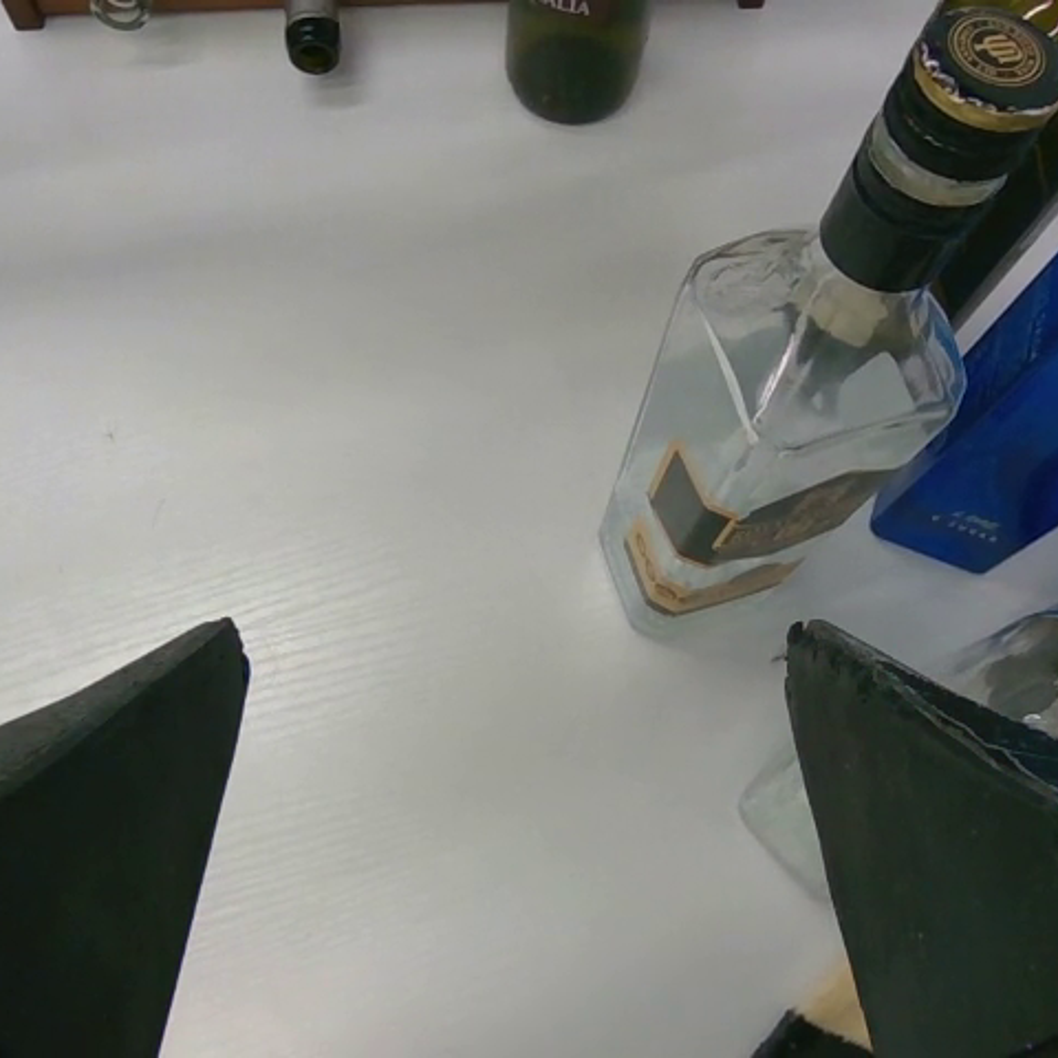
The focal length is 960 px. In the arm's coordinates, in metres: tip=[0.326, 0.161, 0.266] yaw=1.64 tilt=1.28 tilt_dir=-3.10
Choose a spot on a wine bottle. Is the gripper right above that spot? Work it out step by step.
Wine bottle: pixel (583, 71)
Spot straight below the gripper: (459, 815)
Error right in the image ≈ 0.052 m
Error up in the image ≈ 0.365 m
Image right, in the arm's axes = (cos(yaw), sin(yaw)) = (cos(1.64), sin(1.64)) = (-0.069, 0.998)
Image up, in the arm's axes = (-sin(yaw), cos(yaw)) = (-0.998, -0.069)
Move = error right × image right + error up × image up = 0.052 × (-0.069, 0.998) + 0.365 × (-0.998, -0.069) = (-0.368, 0.027) m
Target = tip + move = (0.326, 0.161) + (-0.368, 0.027) = (-0.042, 0.188) m
Distance to move = √((-0.368)² + 0.027²) = 0.369 m
Lined up (within 0.02 m)? 0.369 ≥ 0.02, so no
